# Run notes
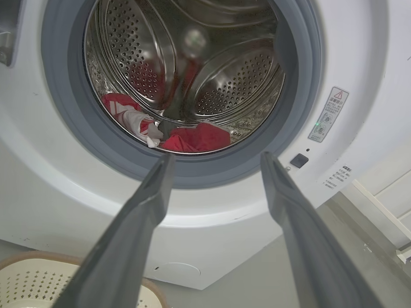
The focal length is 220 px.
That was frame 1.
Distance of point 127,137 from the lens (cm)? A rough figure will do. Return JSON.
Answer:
{"answer_cm": 40}
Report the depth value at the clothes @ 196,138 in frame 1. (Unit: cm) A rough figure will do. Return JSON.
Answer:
{"answer_cm": 56}
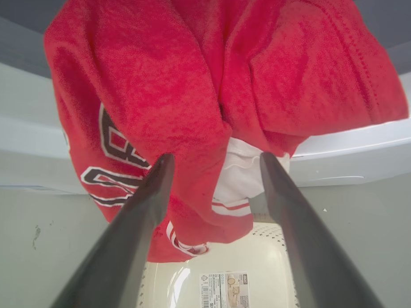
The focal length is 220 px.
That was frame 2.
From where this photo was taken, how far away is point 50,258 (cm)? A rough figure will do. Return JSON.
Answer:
{"answer_cm": 40}
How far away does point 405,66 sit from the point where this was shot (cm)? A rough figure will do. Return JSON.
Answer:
{"answer_cm": 12}
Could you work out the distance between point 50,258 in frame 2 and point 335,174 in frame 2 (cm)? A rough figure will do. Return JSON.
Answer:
{"answer_cm": 50}
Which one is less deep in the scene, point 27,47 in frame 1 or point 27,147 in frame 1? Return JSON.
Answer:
{"answer": "point 27,47 in frame 1"}
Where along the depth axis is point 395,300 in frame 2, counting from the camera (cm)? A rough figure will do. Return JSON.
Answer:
{"answer_cm": 38}
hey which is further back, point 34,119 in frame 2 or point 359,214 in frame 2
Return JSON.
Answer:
{"answer": "point 359,214 in frame 2"}
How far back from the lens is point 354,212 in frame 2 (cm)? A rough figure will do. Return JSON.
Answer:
{"answer_cm": 44}
